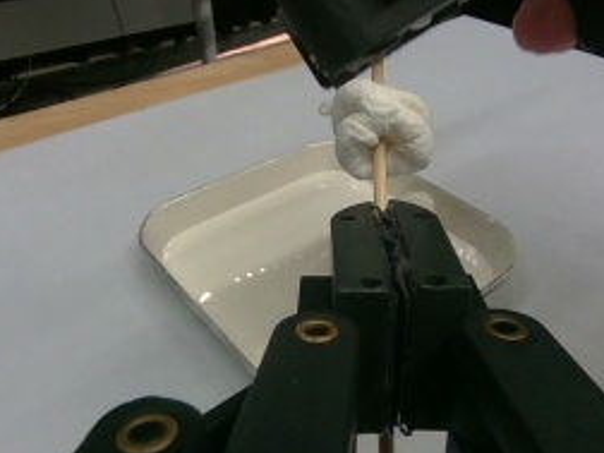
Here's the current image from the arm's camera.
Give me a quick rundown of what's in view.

A black gripper is holding a thin wooden stick with a bunched-up white wad on it. Behind it, a shallow off-white tray sits on a pale table. Another black piece of hardware and what looks like a fingertip show at the top edge.

Verify: the shallow white tray at column 171, row 221 has smaller depth from the camera than pixel column 152, row 41. Reply YES or NO.

YES

Depth of pixel column 307, row 355 from the viewer?

approx. 6.7 cm

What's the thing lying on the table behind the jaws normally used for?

It's a tray, normally used to hold or carry things.

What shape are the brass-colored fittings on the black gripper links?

They're round rings with a hole in the middle.

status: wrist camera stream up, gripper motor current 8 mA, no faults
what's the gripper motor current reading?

The gripper motor current is 8 mA.

